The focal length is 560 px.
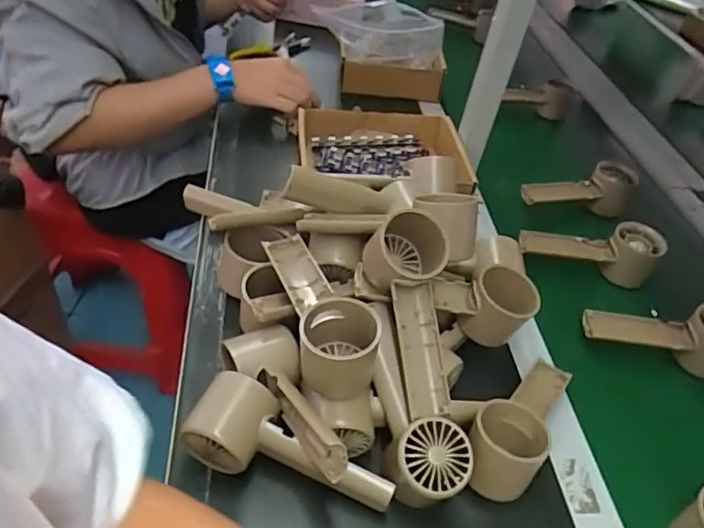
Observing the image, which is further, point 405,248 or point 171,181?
point 171,181

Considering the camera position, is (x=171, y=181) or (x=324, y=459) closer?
(x=324, y=459)

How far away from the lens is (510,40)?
64.7 cm

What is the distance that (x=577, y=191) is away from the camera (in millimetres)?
720

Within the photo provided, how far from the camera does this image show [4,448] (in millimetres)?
236

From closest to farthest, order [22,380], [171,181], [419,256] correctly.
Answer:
[22,380]
[419,256]
[171,181]

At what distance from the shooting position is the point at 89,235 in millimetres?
1053

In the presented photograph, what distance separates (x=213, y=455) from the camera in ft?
1.363

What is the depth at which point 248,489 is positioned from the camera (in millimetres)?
417

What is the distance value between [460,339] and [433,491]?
15.8cm

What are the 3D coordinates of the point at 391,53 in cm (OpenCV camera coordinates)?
(6.0, -32.1, 85.1)

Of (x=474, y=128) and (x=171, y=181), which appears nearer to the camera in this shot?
(x=474, y=128)

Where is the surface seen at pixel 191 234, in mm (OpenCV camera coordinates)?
(-282, -53, 1005)

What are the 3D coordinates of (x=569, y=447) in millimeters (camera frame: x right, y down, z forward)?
(187, 157, 469)

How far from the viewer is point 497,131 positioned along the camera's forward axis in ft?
3.346

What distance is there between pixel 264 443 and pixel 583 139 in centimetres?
85.7

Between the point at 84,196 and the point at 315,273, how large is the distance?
66.3 cm

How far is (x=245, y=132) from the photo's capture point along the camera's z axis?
2.605 ft

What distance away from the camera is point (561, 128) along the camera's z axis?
0.995 m

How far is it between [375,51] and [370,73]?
1.43 inches

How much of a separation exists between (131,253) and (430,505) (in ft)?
2.708

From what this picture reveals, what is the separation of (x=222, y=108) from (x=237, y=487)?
0.537 meters

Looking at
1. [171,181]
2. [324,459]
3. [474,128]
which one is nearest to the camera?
[324,459]
